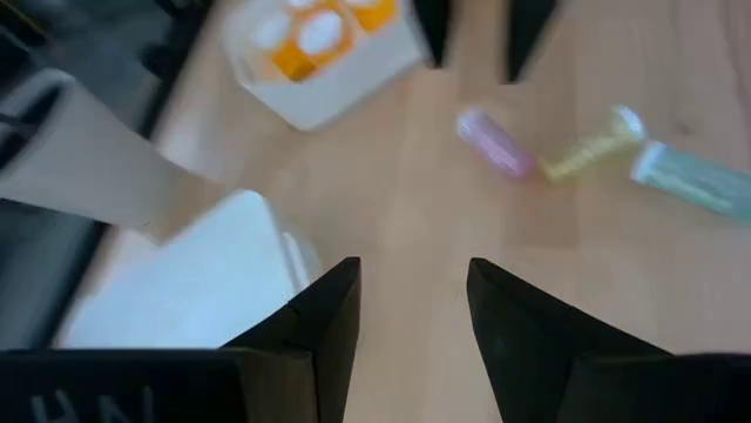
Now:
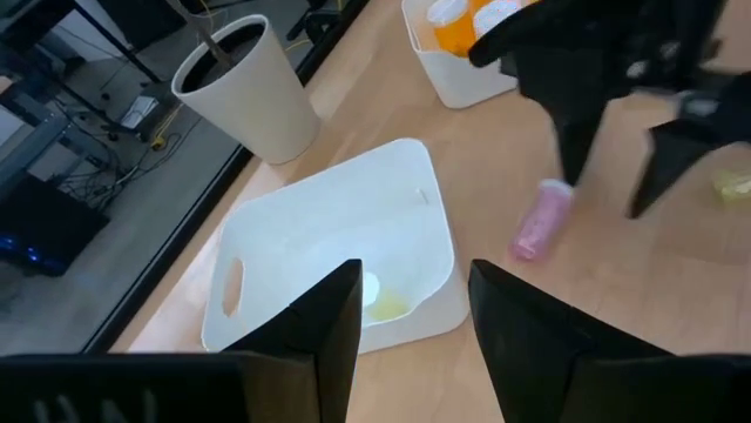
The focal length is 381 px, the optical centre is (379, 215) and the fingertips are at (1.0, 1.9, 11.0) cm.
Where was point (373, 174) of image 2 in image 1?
[225, 230]
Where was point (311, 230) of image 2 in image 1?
[183, 299]
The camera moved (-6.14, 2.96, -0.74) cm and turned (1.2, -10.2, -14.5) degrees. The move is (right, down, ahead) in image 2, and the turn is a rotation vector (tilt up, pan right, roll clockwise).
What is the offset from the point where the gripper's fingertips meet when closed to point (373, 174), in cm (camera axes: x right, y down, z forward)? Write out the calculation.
In image 1: (225, 230)
Lens distortion: small
With the camera's turn undone = (225, 230) rotated by (-1.2, 10.2, 14.5) degrees = (299, 208)
Parallax in x = 299 - 373 = -74 px
Pixels from centre = 299 - 379 = -80 px
Depth = (focal length * move right - pixels from centre * move ahead) / parallax = (381 * (-6.14) - (-80) * (-0.74)) / (-74) = (-2339.34 - 59.2) / (-74) = -2398.54 / (-74) = 32.4 cm
Right of the camera = (x - centre x) * depth / focal length = (373 - 379) * 32.4 / 381 = -0.5 cm
Down from the camera = (y - centre y) * depth / focal length = (174 - 215) * 32.4 / 381 = -3.5 cm
From the fingertips = (right, down, depth) - fingertips = (-0.5, -3.5, 32.4) - (1.0, 1.9, 11.0) = (-1.5, -5.4, 21.4) cm
If I closed now, would that point be between the fingertips? no
